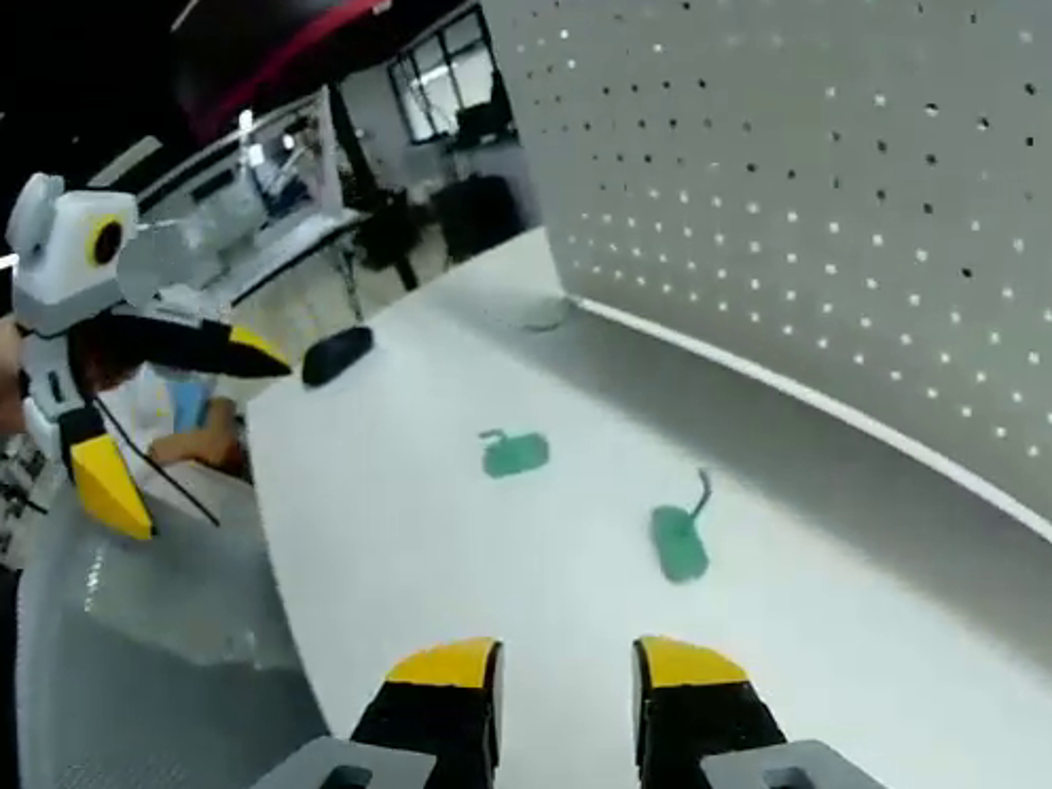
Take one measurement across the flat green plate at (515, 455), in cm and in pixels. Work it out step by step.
Physical size ≈ 4.3 cm
Edges: (485, 453), (549, 453)
Size in pixels = 549 - 485 = 64 px
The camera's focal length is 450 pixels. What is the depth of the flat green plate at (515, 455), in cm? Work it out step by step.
Distance from the camera = focal length · physical size / size in pixels = 450 · 4.3 / 64 = 30.2 cm
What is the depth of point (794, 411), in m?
0.277
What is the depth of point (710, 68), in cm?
17.8
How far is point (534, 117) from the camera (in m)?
0.302
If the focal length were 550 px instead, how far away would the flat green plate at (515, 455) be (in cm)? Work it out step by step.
Distance from the camera = focal length · physical size / size in pixels = 550 · 4.3 / 64 = 37.0 cm
